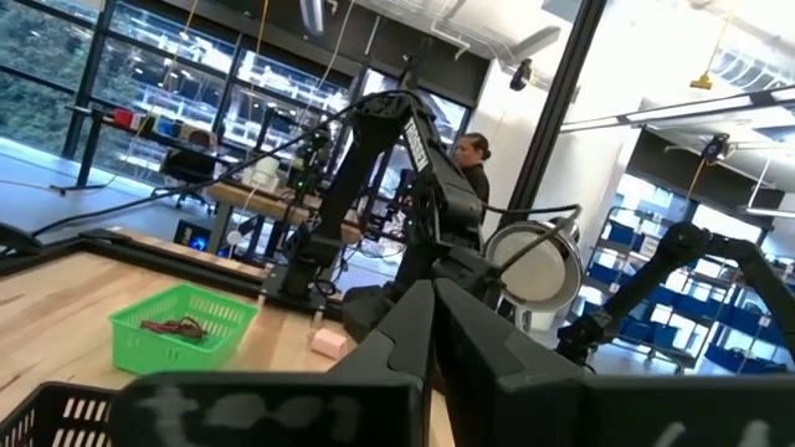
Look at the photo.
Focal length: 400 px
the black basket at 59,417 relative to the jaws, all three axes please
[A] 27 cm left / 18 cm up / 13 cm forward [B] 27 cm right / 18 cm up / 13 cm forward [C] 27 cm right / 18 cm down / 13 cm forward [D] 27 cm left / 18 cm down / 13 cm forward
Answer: D
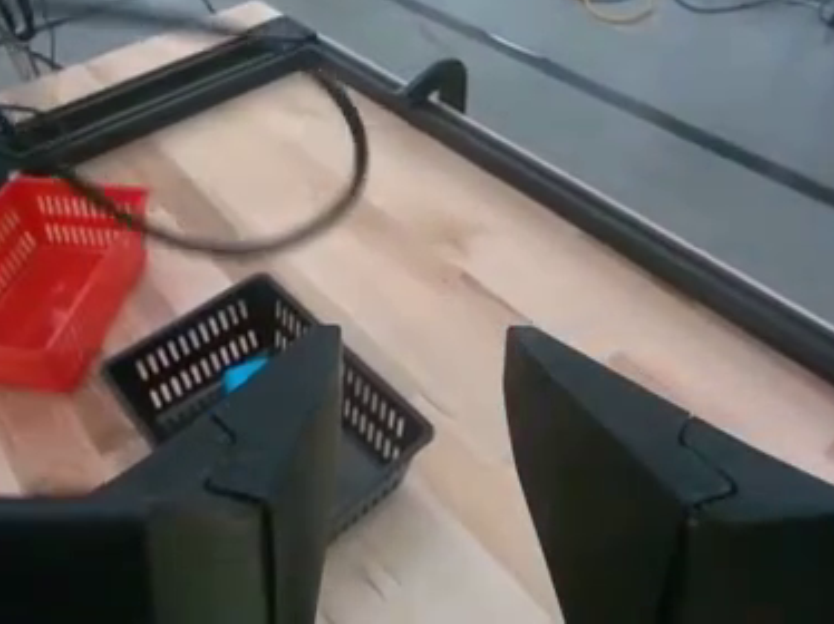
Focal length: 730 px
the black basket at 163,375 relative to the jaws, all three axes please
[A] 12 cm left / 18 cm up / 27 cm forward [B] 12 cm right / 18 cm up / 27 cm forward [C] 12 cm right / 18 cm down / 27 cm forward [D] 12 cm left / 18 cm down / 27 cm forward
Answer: D
